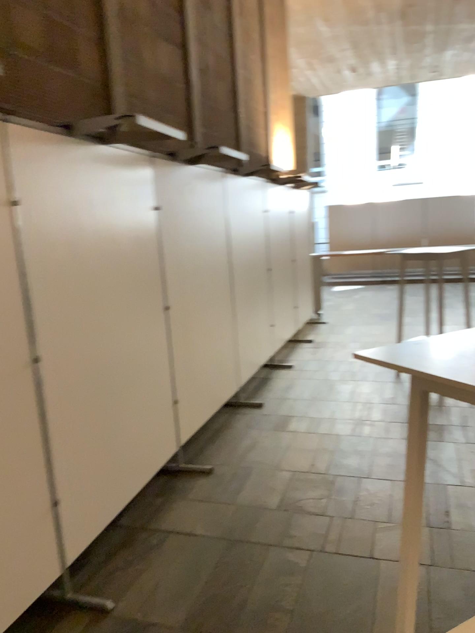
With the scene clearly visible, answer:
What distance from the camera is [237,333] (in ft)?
14.2

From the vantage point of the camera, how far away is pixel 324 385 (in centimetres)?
490

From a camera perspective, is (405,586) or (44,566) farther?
(44,566)

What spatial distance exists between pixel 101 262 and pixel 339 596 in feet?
5.85

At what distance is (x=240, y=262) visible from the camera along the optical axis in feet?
14.2

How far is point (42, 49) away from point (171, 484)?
96.6 inches

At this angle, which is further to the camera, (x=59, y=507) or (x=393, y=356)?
(x=59, y=507)

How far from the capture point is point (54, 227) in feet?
7.19

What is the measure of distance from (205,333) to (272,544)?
1678 millimetres

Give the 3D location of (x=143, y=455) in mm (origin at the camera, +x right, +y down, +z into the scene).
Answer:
(-522, 817, 2988)

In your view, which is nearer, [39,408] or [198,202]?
[39,408]

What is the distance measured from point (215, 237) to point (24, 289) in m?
2.13

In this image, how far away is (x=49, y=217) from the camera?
2164 mm

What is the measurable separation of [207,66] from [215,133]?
0.52 meters

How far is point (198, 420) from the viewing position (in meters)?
3.76

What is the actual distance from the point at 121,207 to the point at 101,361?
787 millimetres

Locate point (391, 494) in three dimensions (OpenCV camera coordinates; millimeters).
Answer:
(851, 1020, 2932)

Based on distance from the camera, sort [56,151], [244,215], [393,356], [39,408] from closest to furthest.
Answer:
1. [393,356]
2. [39,408]
3. [56,151]
4. [244,215]

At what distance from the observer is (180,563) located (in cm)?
244

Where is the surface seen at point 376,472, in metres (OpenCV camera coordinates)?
(0.84, 0.98, 3.20)

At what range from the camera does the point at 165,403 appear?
10.8 ft

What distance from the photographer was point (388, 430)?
380 centimetres

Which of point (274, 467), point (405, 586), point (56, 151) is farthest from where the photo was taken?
point (274, 467)
